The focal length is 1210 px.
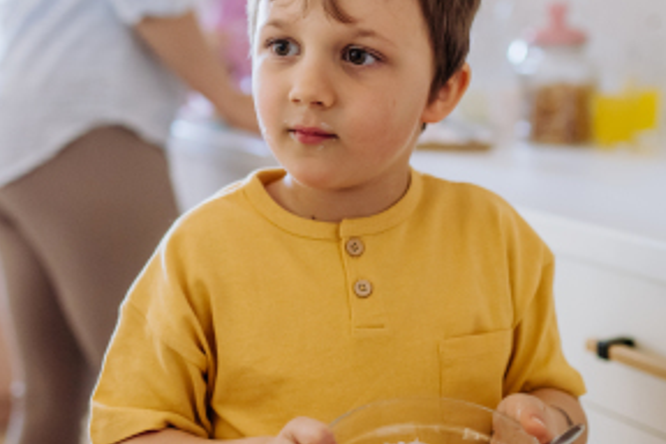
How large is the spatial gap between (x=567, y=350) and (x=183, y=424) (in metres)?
0.60

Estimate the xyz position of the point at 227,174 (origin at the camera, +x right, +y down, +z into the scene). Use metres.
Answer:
(-0.16, -0.07, 1.82)

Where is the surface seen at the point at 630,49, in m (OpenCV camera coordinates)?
(0.47, -0.27, 1.94)

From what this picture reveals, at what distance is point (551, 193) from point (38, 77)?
638mm

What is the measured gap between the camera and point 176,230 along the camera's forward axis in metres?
0.87

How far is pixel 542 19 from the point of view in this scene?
2.10 m

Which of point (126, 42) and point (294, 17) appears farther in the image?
point (126, 42)

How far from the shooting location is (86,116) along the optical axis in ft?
4.86

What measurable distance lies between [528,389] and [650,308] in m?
0.31

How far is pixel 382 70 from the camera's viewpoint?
2.64 ft

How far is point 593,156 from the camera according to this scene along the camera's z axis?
68.7 inches

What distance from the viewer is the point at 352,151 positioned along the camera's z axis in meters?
0.81

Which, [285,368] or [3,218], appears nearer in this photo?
[285,368]

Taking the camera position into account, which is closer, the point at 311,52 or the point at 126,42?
the point at 311,52

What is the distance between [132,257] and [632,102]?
804mm

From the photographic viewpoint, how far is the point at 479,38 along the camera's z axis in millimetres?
2257

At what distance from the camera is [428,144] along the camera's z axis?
171 cm

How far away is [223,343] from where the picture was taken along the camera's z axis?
83 centimetres

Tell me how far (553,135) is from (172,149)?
0.63 meters

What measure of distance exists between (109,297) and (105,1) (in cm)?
37

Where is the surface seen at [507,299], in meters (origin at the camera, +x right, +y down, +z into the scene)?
(0.13, 0.06, 0.89)
